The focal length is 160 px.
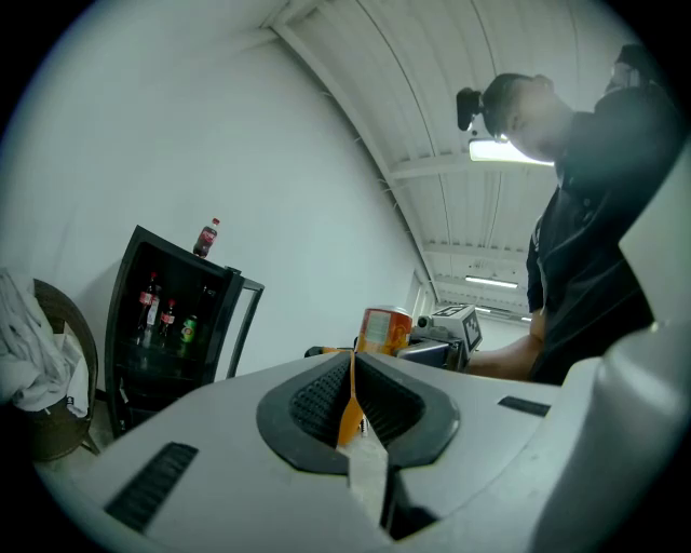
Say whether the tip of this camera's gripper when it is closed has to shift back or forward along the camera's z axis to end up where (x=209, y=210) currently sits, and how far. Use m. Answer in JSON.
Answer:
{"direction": "forward", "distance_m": 0.570}

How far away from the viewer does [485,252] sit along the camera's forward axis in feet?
7.954

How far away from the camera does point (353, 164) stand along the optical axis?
1.478 metres

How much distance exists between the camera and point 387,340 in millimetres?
176

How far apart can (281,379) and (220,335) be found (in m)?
0.575

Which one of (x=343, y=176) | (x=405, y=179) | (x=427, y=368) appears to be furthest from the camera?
(x=405, y=179)

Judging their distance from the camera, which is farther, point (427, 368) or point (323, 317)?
point (323, 317)

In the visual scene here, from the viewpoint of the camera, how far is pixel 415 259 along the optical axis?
316.7 cm

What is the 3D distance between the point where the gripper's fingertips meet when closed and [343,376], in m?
0.022

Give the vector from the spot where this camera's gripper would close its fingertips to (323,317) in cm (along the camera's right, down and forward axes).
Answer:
(-22.9, 32.5, 132.2)

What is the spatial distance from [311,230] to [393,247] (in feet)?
4.976

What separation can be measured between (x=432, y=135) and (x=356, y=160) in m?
0.838

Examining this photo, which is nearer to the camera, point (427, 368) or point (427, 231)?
point (427, 368)

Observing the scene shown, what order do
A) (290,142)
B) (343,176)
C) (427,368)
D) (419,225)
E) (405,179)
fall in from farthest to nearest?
(419,225) > (405,179) > (343,176) > (290,142) > (427,368)

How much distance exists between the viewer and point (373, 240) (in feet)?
6.272

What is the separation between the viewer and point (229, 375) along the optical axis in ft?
2.289

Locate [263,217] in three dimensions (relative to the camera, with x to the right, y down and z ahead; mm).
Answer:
(-523, -359, 921)

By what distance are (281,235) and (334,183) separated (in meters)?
0.699

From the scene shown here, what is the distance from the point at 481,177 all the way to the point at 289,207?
2.104m

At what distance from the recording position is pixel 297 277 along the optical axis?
1175mm

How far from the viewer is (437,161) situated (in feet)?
4.643

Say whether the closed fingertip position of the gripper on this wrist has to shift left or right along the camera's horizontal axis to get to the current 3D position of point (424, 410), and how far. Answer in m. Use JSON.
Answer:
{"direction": "right", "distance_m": 0.020}

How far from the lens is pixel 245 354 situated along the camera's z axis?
91.1cm

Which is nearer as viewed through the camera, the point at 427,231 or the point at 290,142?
the point at 290,142

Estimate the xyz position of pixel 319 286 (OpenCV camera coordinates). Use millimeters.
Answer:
(-242, 98, 1349)

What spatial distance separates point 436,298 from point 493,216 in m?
3.692

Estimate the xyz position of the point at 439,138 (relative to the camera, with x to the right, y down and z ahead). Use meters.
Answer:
(0.939, -1.395, 1.241)
